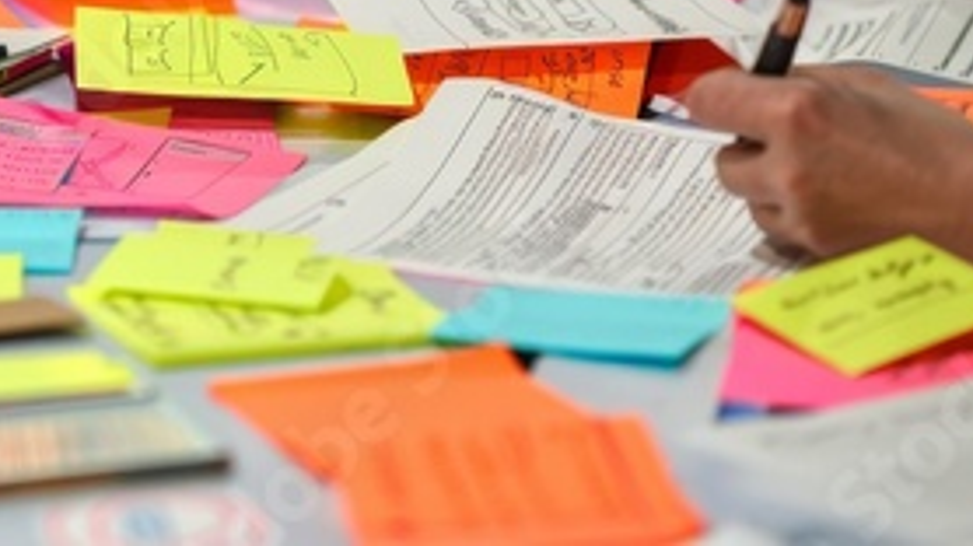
Operator: Guess the length of the yellow sticky note at (264, 327). Measure in inches. Roughly is fine.
Robot: Approx. 4 inches.
